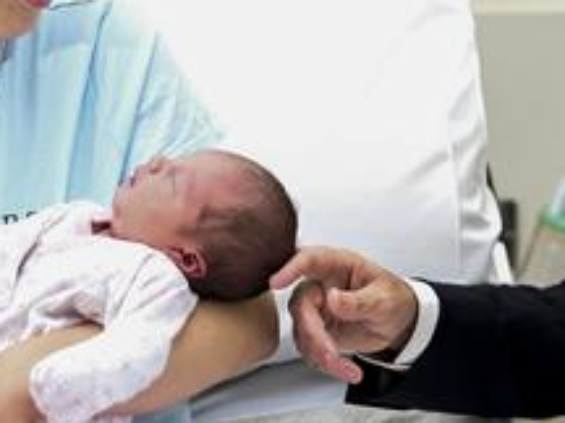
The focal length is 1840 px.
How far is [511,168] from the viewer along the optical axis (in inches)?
105

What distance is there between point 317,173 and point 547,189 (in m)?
0.72

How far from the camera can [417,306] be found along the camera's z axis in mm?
1760

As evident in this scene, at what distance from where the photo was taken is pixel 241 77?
209 cm

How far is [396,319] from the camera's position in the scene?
174cm

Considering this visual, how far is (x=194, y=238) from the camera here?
5.18 ft

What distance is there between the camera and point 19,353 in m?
1.58

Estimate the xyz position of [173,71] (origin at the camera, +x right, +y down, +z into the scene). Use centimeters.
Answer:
(-11, -14, 183)

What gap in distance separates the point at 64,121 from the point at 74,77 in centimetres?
5

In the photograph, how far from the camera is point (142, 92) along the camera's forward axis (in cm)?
180

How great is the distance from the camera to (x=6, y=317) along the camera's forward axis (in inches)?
63.5

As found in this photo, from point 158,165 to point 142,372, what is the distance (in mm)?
198

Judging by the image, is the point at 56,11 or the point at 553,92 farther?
the point at 553,92

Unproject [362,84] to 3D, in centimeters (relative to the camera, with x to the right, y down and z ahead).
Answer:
(9, -15, 211)

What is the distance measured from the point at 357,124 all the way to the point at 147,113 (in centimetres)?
36

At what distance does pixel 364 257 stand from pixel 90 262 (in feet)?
1.25

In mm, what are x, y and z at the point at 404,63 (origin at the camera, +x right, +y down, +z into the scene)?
(142, -172, 2142)

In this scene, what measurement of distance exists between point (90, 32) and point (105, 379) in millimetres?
444

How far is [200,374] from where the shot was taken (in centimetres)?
163
